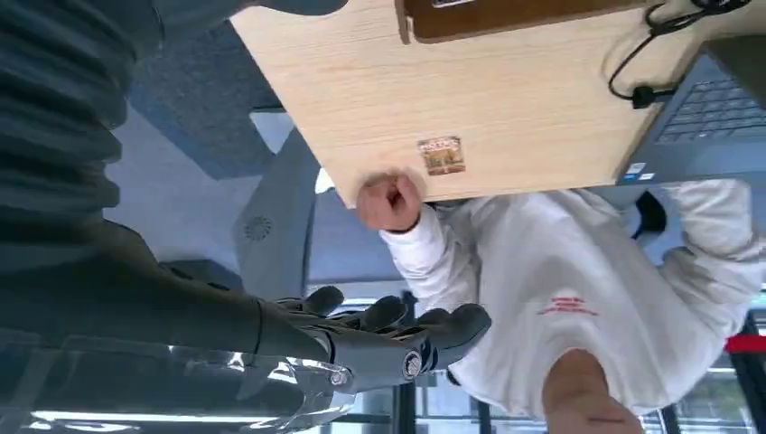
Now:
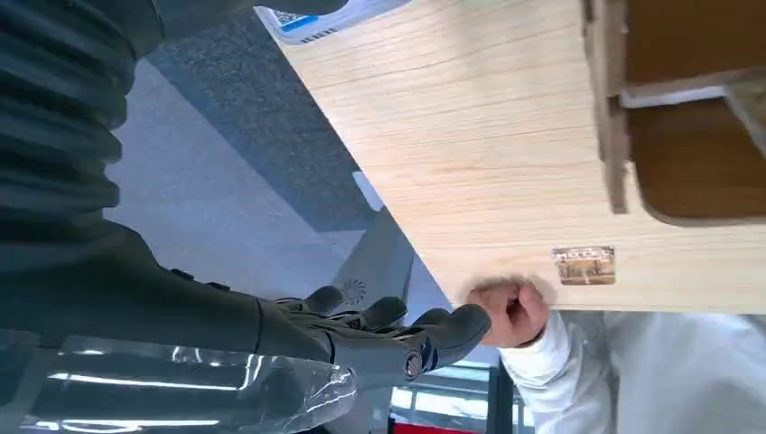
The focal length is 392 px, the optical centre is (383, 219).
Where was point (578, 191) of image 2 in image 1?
[426, 86]
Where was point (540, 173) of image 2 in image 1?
[398, 70]
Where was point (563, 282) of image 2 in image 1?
[429, 173]
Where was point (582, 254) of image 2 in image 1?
[438, 144]
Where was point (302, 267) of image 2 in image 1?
[202, 219]
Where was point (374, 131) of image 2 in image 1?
[270, 33]
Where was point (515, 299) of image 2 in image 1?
[396, 191]
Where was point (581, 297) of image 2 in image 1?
[444, 186]
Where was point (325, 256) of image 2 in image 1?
[227, 205]
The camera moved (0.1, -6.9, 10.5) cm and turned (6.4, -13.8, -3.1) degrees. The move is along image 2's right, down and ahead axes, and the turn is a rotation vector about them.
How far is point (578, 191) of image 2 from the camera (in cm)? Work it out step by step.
In image 1: (426, 86)
Lens distortion: small
Without the rotation = (426, 86) rotated by (-6.4, 13.8, 3.1) degrees = (530, 132)
Parallax in y = 132 - 191 = -59 px
Pixels from centre = 132 - 219 = -87 px
Depth = (focal length * move down - pixels from centre * move ahead) / parallax = (392 * (-6.9) - (-87) * 10.5) / (-59) = (-2704.8 - (-913.5)) / (-59) = -1791.3 / (-59) = 30.4 cm
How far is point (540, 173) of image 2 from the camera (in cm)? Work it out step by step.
In image 1: (398, 70)
Lens distortion: small
Without the rotation = (398, 70) rotated by (-6.4, 13.8, 3.1) degrees = (500, 117)
Parallax in y = 117 - 173 = -56 px
Pixels from centre = 117 - 219 = -102 px
Depth = (focal length * move down - pixels from centre * move ahead) / parallax = (392 * (-6.9) - (-102) * 10.5) / (-56) = (-2704.8 - (-1071)) / (-56) = -1633.8 / (-56) = 29.2 cm
